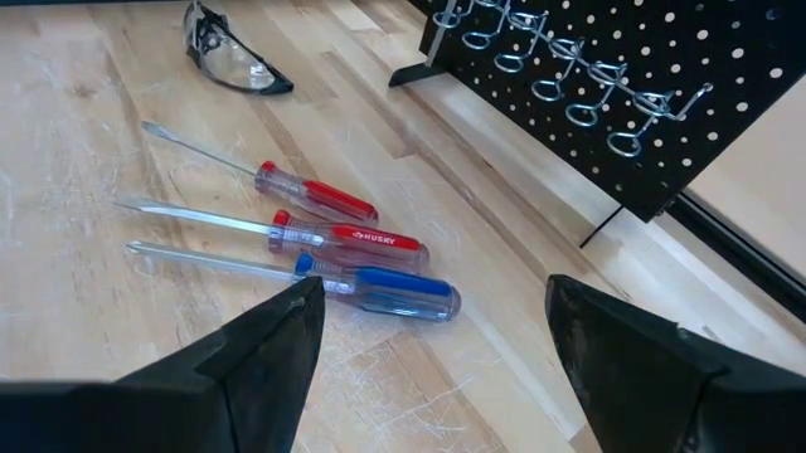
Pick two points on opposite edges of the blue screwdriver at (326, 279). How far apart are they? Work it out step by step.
Real size ≈ 21.5 cm
Edge pixels: (134, 241), (460, 306)
Size in pixels = √((460 - 134)² + (306 - 241)²) = 332 px
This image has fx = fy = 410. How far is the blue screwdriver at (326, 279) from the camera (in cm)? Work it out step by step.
Distance from the camera = focal length · real size / size in pixels = 410 · 21.5 / 332 = 26.6 cm
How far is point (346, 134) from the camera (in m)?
0.379
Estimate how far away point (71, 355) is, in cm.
21.2
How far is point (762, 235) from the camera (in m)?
0.413
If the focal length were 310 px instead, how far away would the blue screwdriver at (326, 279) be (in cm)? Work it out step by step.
Distance from the camera = focal length · real size / size in pixels = 310 · 21.5 / 332 = 20.1 cm
